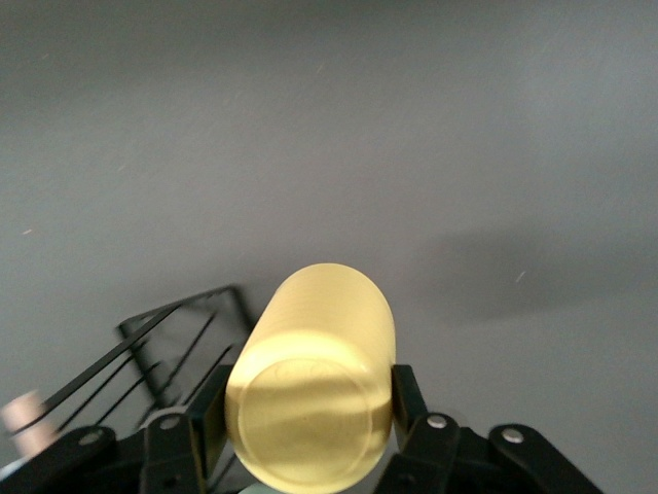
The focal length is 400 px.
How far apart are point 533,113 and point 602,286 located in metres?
0.16

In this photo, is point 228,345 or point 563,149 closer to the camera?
point 563,149

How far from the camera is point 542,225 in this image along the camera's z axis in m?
0.34

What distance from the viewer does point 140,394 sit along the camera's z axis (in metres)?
0.42

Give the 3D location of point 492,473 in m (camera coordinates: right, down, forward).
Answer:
(0.041, 0.057, 0.100)

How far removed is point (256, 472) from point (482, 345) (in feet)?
0.94

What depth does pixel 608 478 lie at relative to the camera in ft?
1.27

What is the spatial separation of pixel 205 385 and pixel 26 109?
372mm

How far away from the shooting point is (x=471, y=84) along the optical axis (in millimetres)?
316

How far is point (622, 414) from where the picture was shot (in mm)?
369

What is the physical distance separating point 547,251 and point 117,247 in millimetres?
398

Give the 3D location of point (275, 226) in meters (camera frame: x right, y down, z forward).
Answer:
(-0.052, -0.020, 0.363)

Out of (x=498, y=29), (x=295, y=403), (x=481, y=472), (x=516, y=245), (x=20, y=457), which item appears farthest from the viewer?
(x=20, y=457)

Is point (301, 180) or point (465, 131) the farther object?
point (301, 180)

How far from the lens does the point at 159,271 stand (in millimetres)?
387

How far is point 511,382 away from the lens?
1.227 ft

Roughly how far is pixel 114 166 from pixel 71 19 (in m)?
0.13

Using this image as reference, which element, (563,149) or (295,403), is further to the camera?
(563,149)

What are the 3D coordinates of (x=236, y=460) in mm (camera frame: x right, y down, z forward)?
(-104, 232, 433)

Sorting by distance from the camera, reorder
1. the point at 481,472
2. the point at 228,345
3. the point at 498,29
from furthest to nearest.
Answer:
the point at 228,345
the point at 498,29
the point at 481,472

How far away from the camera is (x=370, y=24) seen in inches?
12.35

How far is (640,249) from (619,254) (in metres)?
0.02

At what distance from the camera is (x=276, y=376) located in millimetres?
129
